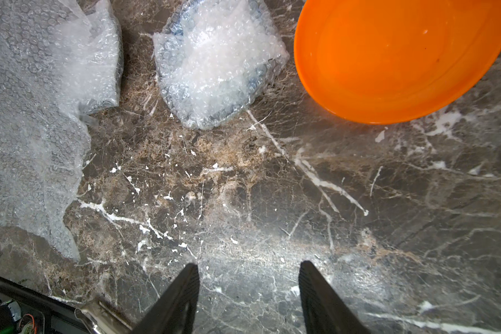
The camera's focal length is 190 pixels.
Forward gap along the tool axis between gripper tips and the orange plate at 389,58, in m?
0.134 m.
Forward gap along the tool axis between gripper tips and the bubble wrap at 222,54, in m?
0.153 m.
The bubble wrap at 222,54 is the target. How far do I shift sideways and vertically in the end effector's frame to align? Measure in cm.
Left by 2.8 cm, up by 9.7 cm.
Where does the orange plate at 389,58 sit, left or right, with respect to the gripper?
Right.
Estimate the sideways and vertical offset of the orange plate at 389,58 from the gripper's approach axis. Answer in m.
Right by 0.128 m, up by 0.093 m.
